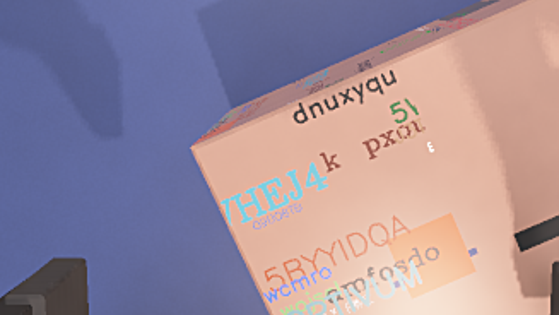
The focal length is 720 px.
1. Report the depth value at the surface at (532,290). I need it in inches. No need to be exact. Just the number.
6
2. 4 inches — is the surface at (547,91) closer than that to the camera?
Nope
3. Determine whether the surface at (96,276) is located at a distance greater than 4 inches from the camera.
Yep
